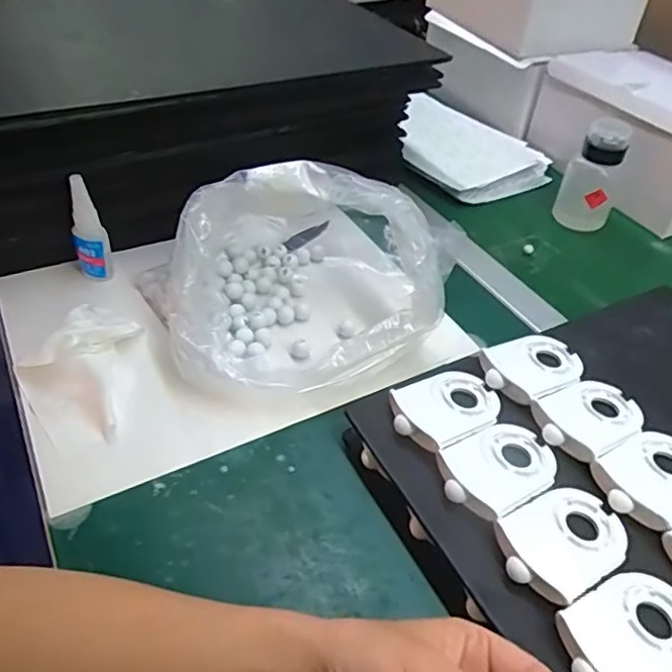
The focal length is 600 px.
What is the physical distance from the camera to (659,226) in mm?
707

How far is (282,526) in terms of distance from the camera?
41.9 cm

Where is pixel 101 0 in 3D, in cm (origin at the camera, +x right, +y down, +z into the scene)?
(-30.3, -43.3, 76.3)

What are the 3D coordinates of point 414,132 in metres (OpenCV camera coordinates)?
(0.115, -0.296, 0.875)

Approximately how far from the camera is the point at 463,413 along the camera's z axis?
45.5 centimetres

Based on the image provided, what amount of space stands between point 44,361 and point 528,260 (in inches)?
20.51

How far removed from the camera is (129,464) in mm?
442

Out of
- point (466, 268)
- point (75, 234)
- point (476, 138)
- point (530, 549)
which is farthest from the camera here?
point (476, 138)

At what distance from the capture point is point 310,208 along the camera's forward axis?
53.4cm

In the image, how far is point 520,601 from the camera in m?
0.364

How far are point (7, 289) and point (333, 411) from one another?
34.2cm

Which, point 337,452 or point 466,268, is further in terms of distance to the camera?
point 466,268

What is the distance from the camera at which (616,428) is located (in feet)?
1.493

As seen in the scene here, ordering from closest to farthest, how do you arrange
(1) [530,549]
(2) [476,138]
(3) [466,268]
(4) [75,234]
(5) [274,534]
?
(1) [530,549], (5) [274,534], (4) [75,234], (3) [466,268], (2) [476,138]

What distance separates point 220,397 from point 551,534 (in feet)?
0.848

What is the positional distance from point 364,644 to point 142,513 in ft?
0.634

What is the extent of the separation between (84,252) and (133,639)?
376 millimetres

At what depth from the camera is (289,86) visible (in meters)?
0.600

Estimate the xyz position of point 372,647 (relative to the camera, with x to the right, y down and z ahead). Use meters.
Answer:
(0.017, 0.147, 0.289)

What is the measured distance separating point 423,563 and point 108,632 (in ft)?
0.646

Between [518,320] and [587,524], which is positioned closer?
[587,524]

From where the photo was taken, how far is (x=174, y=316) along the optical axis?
47.8cm

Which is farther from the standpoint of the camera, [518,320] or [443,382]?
[518,320]
